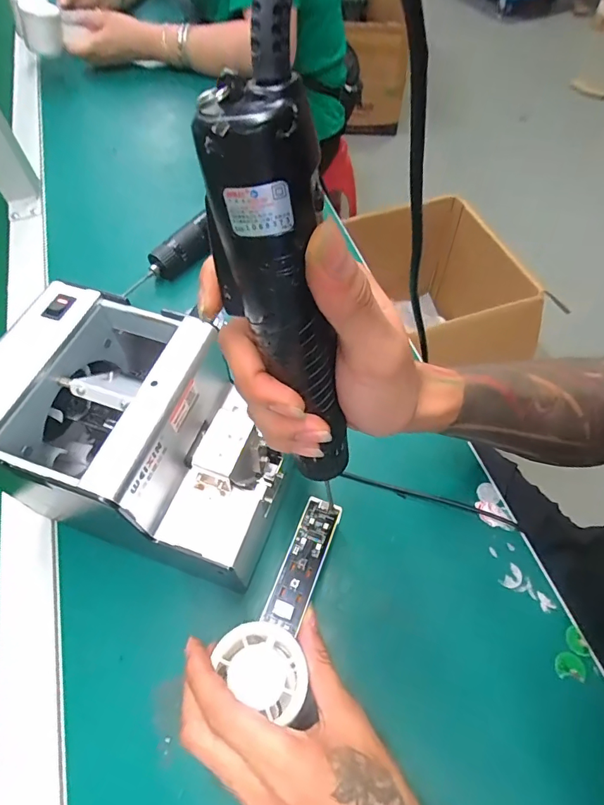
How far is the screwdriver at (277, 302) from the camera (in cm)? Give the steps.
Edges: (243, 79), (312, 480)
True size across the line of sight ≈ 17.6 cm
Size in the image = √((312 − 243)² + (480 − 79)²) = 407 px
Focal length ≈ 460 px
Distance = focal length × true size ÷ size in the image = 460 × 17.6 ÷ 407 = 19.9 cm
